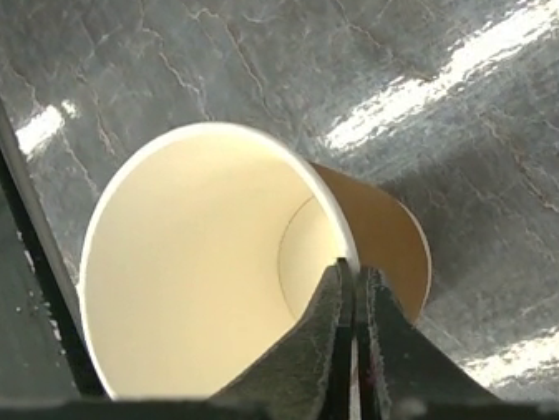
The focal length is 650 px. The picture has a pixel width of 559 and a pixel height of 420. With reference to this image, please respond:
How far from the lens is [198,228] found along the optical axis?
206 millimetres

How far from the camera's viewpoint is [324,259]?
0.748 ft

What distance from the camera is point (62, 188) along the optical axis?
0.368 m

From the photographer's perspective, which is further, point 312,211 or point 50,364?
point 50,364

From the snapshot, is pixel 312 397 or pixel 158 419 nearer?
pixel 158 419

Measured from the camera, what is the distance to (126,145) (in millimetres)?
336

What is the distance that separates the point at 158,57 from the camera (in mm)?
318

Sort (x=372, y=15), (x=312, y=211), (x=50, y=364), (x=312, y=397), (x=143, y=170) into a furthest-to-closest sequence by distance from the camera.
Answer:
(x=50, y=364) > (x=372, y=15) > (x=312, y=211) > (x=143, y=170) > (x=312, y=397)

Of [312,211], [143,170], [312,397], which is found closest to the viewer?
[312,397]

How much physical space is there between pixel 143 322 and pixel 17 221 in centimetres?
22.5

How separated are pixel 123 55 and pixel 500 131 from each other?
0.193 m

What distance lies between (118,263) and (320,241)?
7.0cm

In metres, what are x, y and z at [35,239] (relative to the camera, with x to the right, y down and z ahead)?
(-0.137, 0.017, 0.389)

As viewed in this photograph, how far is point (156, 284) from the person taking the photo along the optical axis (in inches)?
7.93

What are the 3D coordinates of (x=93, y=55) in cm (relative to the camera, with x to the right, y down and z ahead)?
(-9.4, -7.9, 34.3)

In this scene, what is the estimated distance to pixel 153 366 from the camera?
19.3 centimetres

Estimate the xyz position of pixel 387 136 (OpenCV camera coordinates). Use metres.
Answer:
(0.043, -0.029, 0.254)

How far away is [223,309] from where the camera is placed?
0.708ft

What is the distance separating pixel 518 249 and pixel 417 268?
39 millimetres

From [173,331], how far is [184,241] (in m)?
0.027

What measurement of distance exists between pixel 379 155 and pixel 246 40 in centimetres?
8.2

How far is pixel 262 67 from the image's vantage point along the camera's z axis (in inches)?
11.21
